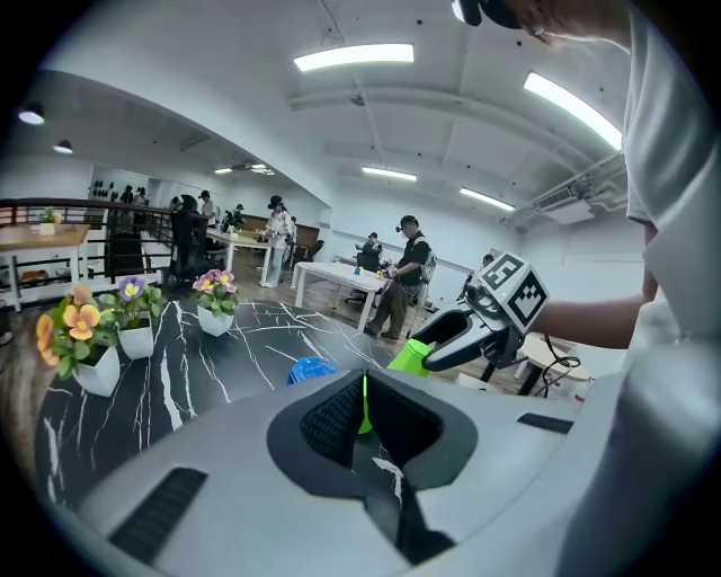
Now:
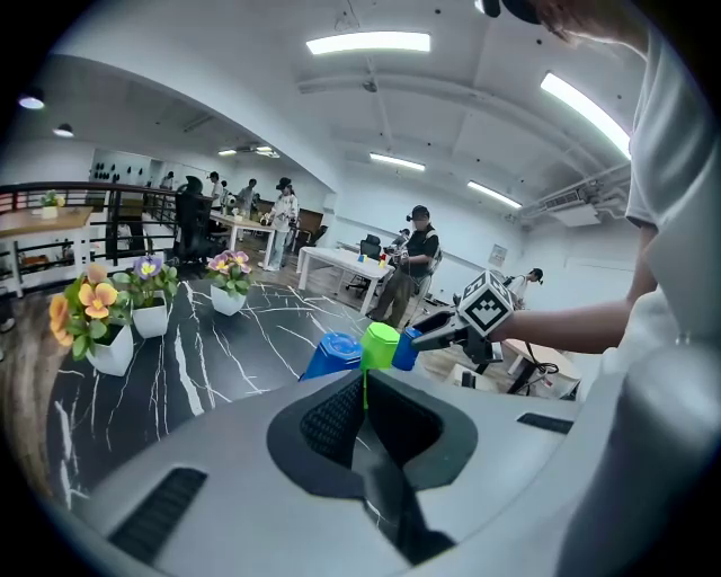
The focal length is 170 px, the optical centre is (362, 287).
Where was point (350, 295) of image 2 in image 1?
[349, 309]
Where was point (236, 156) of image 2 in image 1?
[232, 174]
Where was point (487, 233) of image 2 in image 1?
[482, 238]
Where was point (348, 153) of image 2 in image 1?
[341, 168]
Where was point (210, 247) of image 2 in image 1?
[206, 265]
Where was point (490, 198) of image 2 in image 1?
[483, 204]
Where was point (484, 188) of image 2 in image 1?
[477, 194]
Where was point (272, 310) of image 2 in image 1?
[261, 329]
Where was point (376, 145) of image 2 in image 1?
[368, 159]
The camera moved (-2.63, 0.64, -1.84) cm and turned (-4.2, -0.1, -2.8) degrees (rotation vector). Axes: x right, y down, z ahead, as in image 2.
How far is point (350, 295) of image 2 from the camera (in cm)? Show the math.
Match in image 1: (349, 309)
Lens distortion: small
Without the rotation = (349, 309) rotated by (4.2, 0.1, 2.8) degrees = (349, 296)
Disparity in x = 349 - 350 = -1 px, too small to triangulate
Estimated depth: about 300.8 cm
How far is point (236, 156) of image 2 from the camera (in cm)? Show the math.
Match in image 1: (232, 174)
Lens distortion: too large to triangulate
Estimated depth: about 396.4 cm
